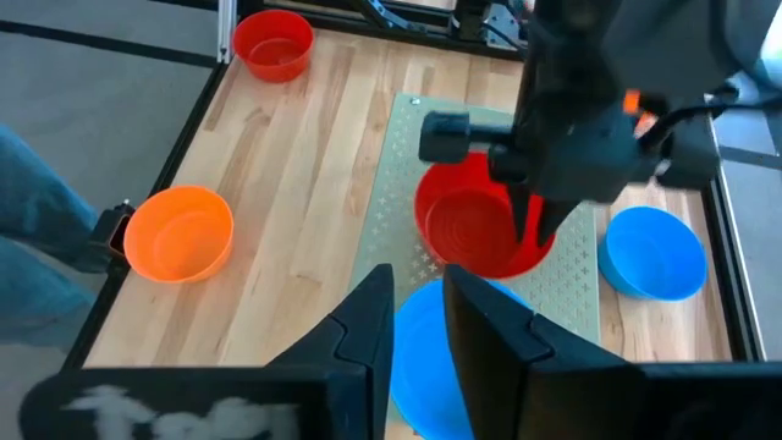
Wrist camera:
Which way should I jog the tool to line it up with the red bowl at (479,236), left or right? Right
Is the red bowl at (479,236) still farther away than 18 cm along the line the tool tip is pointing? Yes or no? Yes
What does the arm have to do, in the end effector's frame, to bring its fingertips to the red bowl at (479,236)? 7.1 cm to the right, then 8.6 cm down, then 23.7 cm forward
